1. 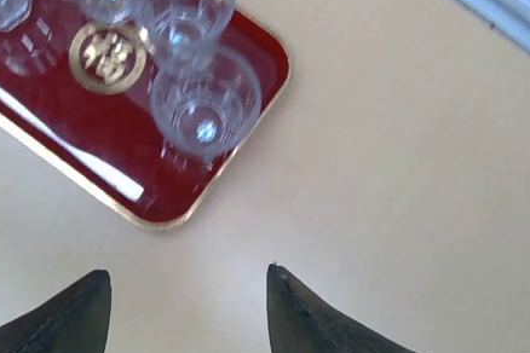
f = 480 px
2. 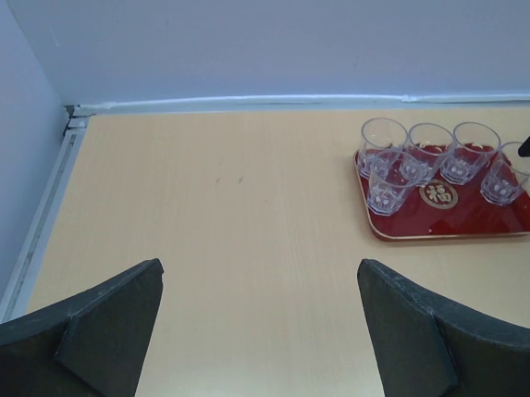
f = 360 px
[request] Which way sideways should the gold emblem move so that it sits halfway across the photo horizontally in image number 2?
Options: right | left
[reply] left
